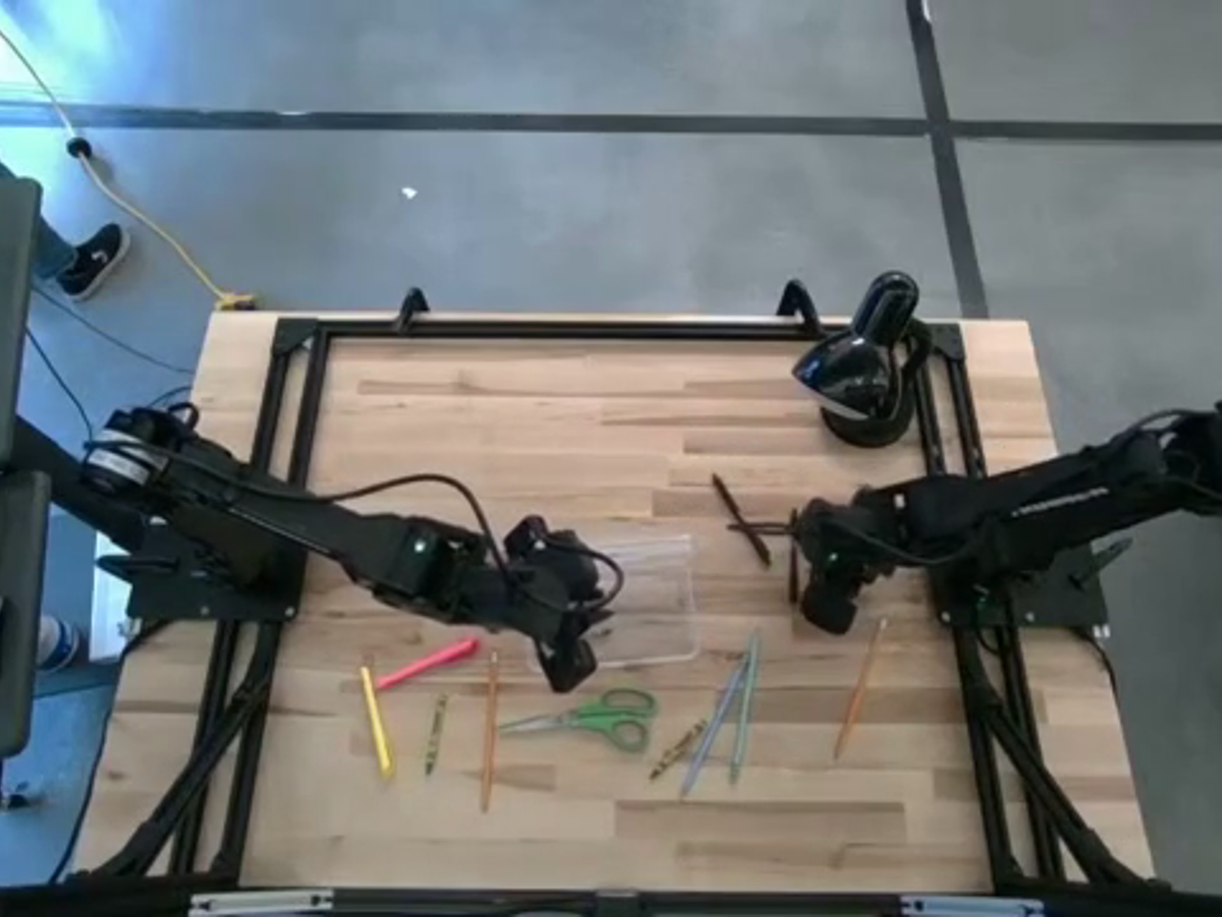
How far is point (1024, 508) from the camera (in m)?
0.758
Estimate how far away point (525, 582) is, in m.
0.675
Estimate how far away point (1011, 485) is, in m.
0.760
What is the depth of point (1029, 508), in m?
0.758
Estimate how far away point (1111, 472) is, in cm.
70.0
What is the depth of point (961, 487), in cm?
79.2
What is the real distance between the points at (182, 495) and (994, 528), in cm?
81.3
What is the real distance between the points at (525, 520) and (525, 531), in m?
0.011
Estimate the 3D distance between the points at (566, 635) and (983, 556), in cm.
48.6
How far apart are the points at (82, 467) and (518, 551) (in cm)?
39.2
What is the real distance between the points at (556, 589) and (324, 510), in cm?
20.5
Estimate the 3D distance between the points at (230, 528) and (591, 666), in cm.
42.1
